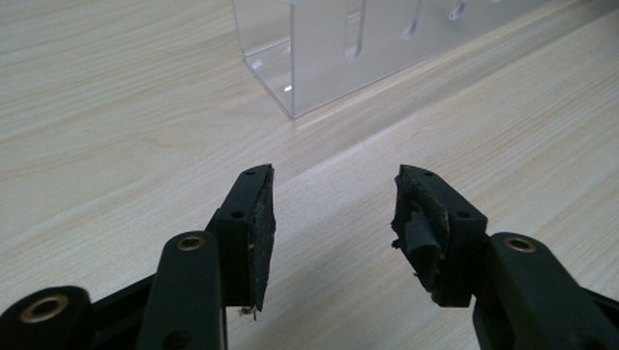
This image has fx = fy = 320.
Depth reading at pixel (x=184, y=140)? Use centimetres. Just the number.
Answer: 17.7
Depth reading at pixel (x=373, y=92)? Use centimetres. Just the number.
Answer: 20.1
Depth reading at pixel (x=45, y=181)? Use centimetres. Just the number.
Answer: 16.1
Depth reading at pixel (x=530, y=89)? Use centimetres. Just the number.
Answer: 20.8
